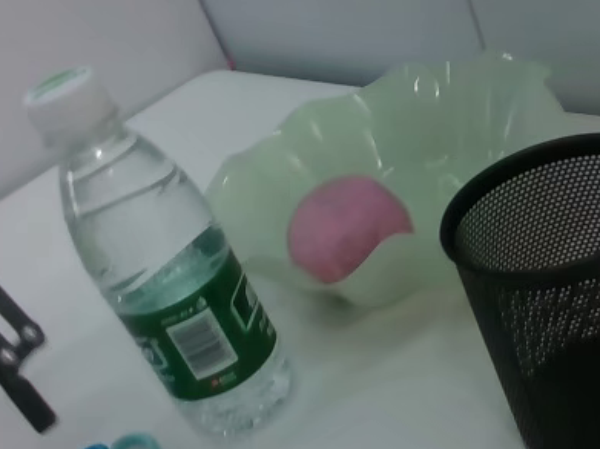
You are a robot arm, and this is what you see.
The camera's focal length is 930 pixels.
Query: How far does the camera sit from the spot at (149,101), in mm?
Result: 928 millimeters.
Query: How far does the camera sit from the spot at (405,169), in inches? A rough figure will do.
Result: 23 inches.
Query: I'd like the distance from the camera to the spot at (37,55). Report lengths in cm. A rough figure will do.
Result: 86 centimeters.
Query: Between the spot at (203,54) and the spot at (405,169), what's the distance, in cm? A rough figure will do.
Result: 42 centimeters.
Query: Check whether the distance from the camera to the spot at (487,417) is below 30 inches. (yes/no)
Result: Yes.
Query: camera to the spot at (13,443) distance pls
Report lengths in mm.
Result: 519 millimeters.
